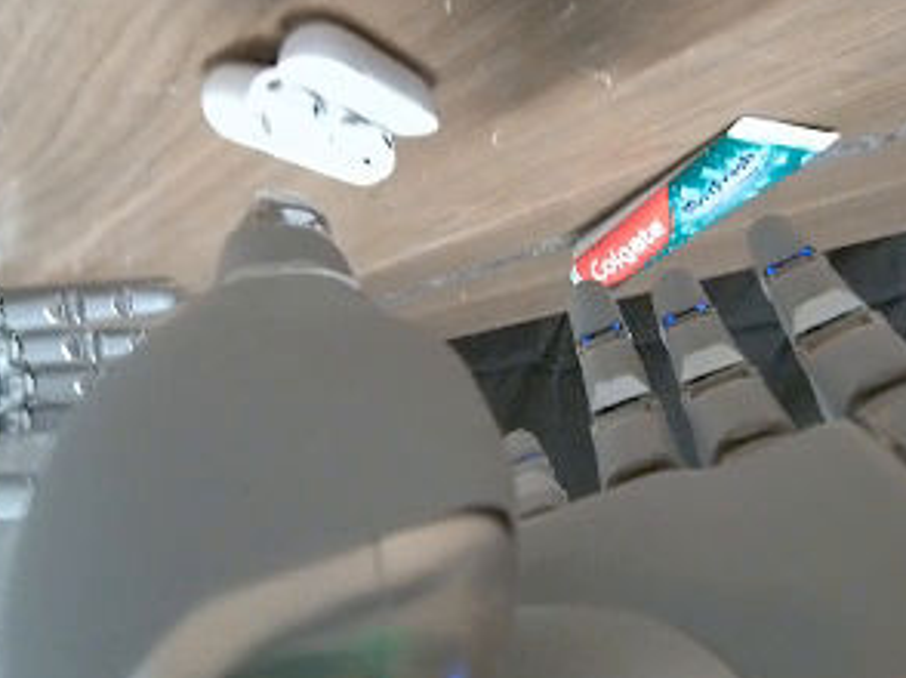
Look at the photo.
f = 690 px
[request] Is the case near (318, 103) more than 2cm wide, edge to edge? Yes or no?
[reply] Yes
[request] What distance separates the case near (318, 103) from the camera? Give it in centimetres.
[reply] About 20.4cm
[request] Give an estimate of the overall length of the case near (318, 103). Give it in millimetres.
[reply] About 67mm
